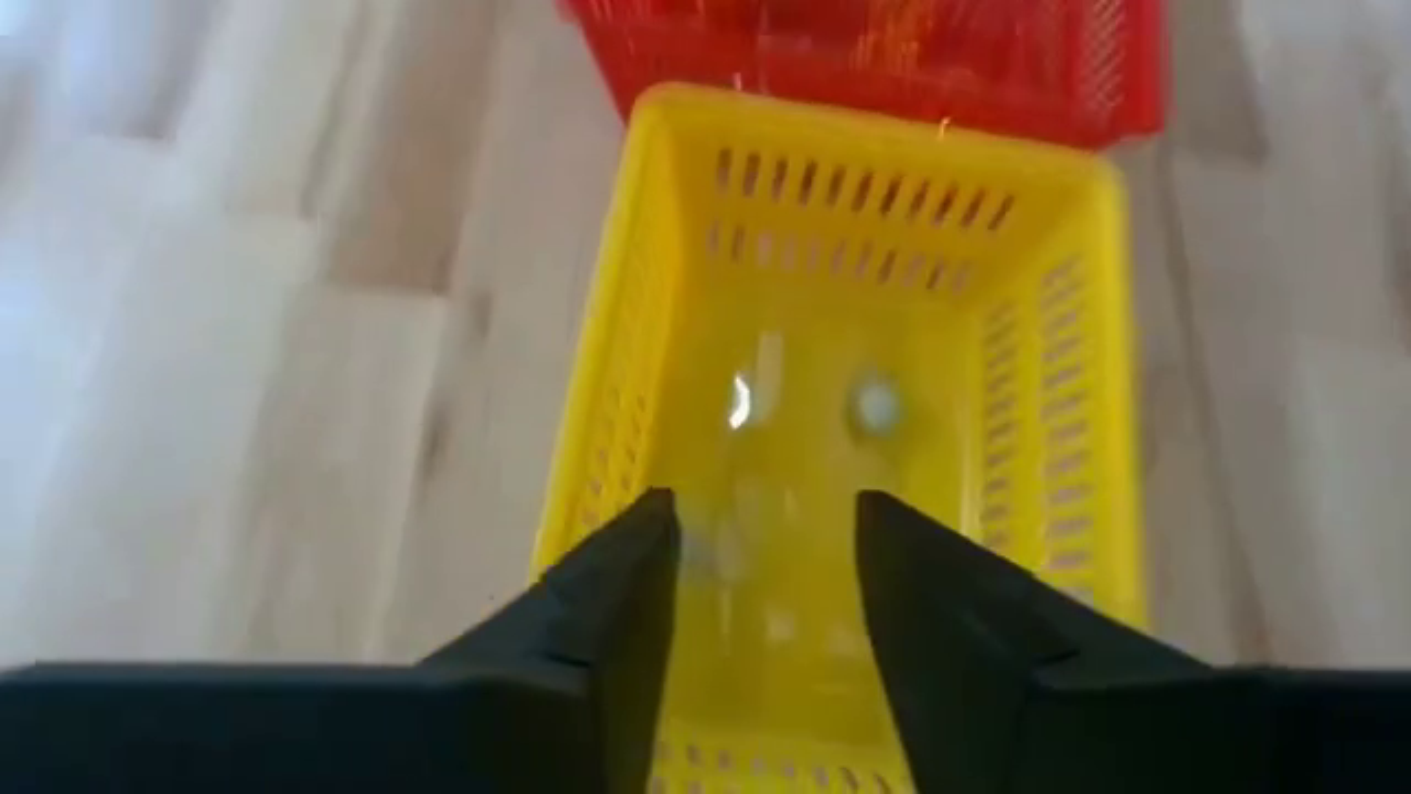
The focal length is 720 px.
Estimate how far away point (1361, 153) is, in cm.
24.9
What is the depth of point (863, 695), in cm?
17.9
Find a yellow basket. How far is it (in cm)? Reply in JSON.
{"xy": [1059, 420], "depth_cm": 16.1}
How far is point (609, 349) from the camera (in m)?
0.153
